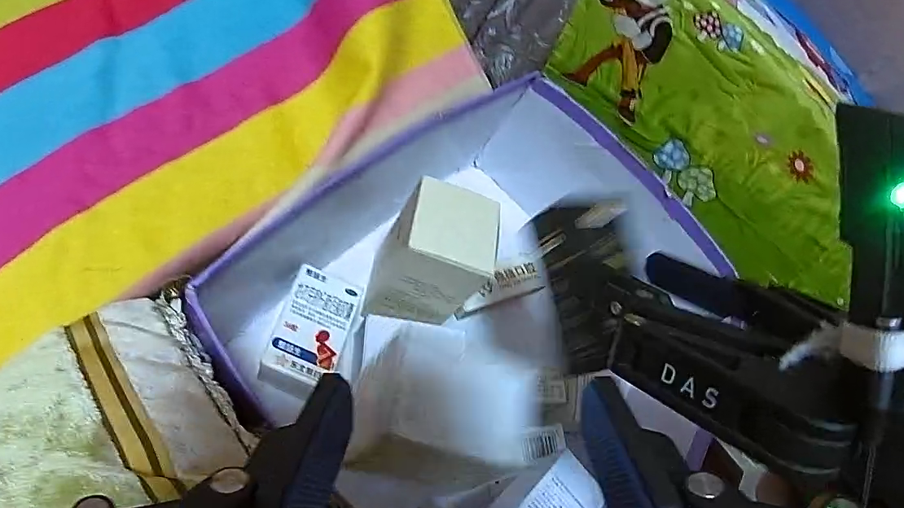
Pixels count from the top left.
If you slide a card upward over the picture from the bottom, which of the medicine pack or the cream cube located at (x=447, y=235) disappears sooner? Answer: the medicine pack
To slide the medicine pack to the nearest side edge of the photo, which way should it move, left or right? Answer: left
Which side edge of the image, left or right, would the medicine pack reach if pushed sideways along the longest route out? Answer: right
